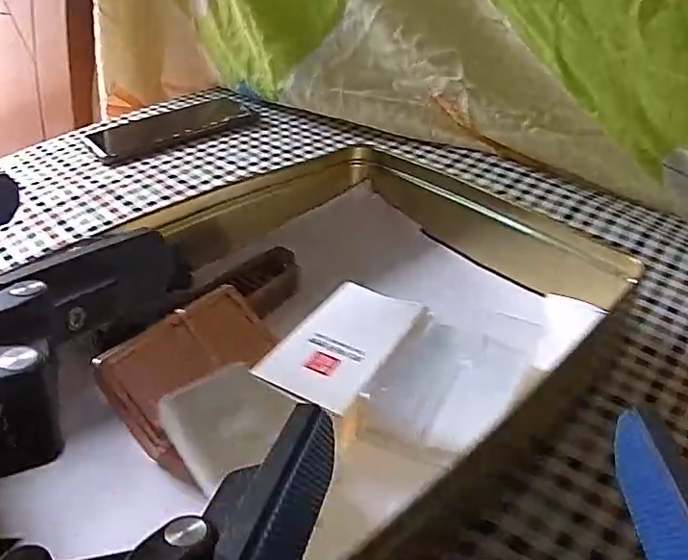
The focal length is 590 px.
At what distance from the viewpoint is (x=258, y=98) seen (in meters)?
0.579

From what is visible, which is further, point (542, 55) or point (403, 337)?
point (542, 55)

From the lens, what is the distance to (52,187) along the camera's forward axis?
1.386ft

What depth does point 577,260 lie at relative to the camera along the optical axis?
282mm

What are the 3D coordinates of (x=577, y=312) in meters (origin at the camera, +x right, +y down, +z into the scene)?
(0.119, 0.017, 0.285)

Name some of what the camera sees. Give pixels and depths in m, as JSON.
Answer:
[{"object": "gold metal tin", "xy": [473, 464], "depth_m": 0.168}, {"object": "dark phone", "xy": [167, 130], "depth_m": 0.505}, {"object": "copper block", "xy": [177, 361], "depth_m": 0.224}]

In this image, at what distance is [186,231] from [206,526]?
0.236 meters

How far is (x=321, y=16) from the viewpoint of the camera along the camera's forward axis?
490 millimetres

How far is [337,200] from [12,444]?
0.294 meters

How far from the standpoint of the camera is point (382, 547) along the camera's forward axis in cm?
14.6

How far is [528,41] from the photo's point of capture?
1.296ft

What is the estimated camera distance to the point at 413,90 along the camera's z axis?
478 millimetres

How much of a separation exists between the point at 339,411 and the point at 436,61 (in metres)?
0.339

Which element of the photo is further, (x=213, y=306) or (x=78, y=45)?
(x=78, y=45)

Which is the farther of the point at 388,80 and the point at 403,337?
the point at 388,80

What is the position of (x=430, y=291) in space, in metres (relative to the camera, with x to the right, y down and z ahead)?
(0.046, 0.006, 0.312)

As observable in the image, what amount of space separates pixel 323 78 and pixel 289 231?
0.731 ft

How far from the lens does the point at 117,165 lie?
1.497 feet
